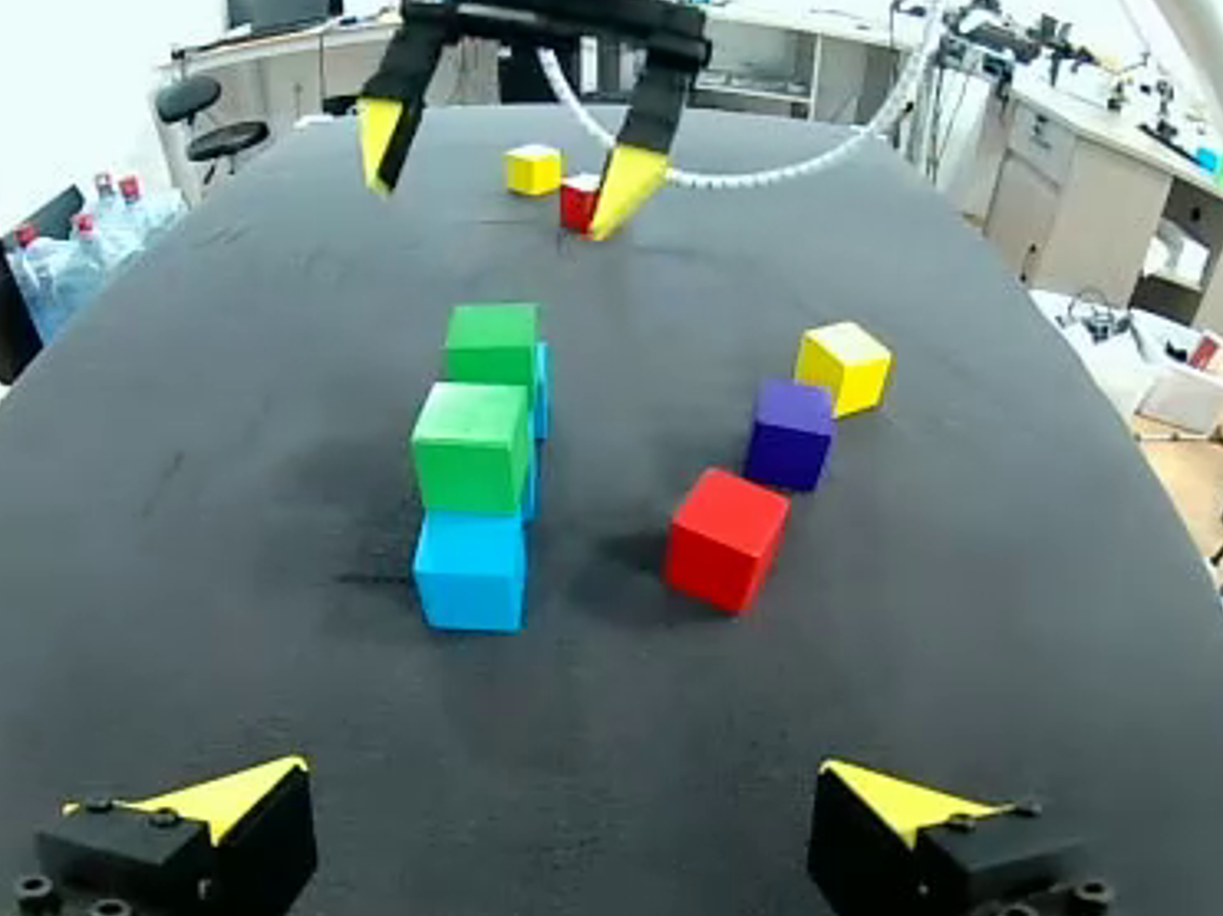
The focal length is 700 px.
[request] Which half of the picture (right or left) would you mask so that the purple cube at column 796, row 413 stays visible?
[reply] left
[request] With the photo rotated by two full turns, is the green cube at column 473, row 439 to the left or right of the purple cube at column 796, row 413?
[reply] left
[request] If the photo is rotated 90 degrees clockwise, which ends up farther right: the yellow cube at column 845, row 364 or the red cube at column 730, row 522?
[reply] the yellow cube
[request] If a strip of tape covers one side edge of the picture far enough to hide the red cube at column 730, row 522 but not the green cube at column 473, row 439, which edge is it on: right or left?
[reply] right
